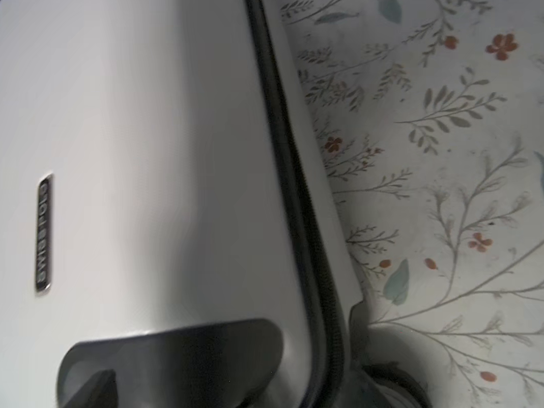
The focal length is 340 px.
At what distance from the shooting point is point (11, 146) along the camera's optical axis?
0.203 metres

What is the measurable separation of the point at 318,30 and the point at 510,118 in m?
0.172

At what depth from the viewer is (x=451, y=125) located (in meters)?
0.264

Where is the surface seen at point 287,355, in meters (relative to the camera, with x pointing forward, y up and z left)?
(0.166, -0.067, -0.006)

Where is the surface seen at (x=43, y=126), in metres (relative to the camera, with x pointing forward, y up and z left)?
(0.181, 0.042, 0.133)

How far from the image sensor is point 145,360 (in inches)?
4.79

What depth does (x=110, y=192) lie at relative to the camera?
140 mm

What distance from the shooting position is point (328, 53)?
0.320m

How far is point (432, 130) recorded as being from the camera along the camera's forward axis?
0.270 metres

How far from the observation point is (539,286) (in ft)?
0.762

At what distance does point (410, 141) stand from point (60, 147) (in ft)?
0.796

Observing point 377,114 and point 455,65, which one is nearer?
point 455,65

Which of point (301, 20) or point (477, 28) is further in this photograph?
point (301, 20)

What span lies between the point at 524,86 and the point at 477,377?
0.180 metres

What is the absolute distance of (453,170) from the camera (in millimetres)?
261

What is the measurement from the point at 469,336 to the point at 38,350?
0.853ft

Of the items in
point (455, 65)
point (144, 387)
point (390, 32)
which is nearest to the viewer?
point (144, 387)

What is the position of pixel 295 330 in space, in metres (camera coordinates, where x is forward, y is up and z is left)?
(0.169, -0.057, -0.010)

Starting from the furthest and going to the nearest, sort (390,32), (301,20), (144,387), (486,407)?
1. (301,20)
2. (390,32)
3. (486,407)
4. (144,387)

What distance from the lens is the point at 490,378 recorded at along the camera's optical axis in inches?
9.50

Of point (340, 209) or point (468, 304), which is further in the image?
point (340, 209)

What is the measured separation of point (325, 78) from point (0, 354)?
1.010 feet

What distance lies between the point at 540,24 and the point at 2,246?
1.192 feet
